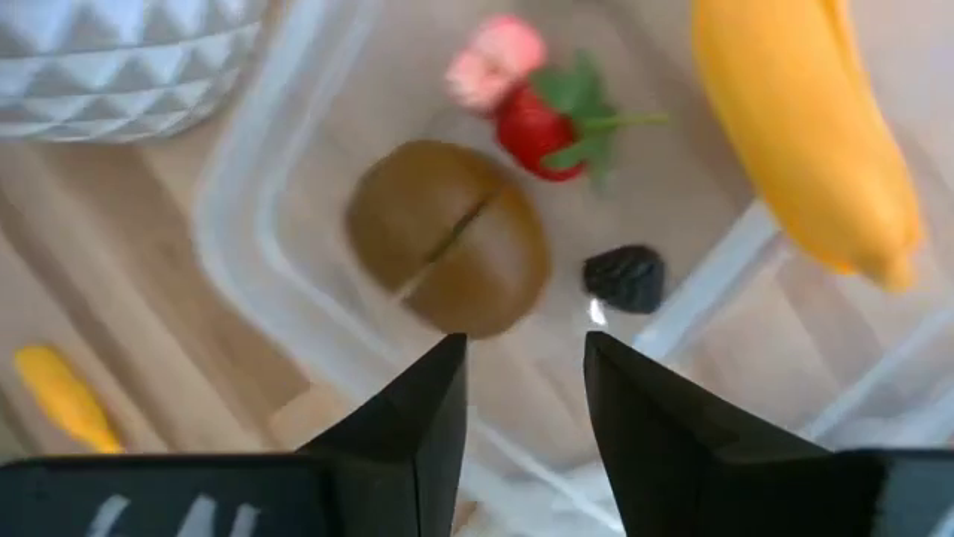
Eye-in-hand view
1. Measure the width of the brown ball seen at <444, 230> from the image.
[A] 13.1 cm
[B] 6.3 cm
[B]
